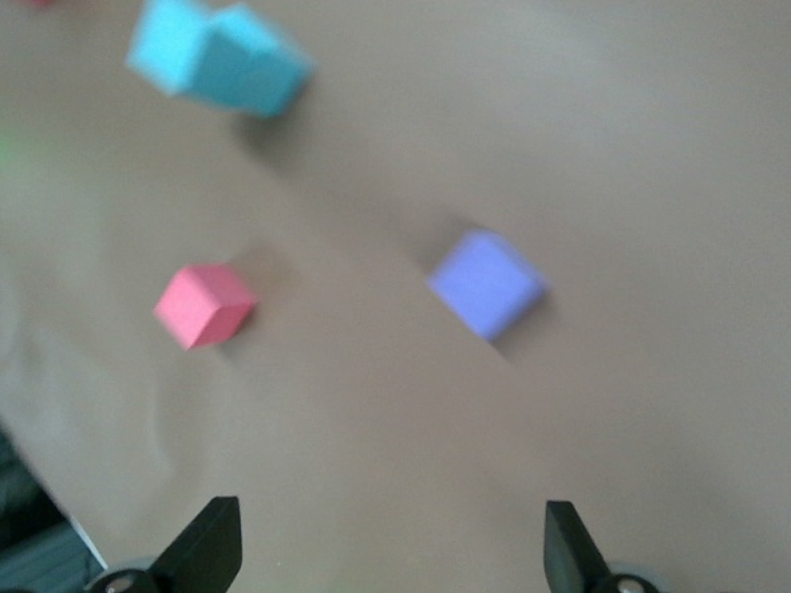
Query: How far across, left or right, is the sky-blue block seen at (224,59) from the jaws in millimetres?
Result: Relative to the jaws, the side-to-side position of the sky-blue block seen at (224,59) is 161 mm to the left.
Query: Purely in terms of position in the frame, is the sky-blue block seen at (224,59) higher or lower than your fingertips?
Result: In the frame, the sky-blue block seen at (224,59) appears higher than the fingertips.
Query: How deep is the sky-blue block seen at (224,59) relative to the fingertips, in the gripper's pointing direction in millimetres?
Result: Along where the gripper points, the separation between its tips and the sky-blue block seen at (224,59) is 301 mm.
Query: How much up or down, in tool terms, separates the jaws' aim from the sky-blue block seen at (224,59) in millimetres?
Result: The gripper-frame vertical offset from the gripper line to the sky-blue block seen at (224,59) comes out to 249 mm up.
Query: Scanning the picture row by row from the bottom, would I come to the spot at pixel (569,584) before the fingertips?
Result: Yes.
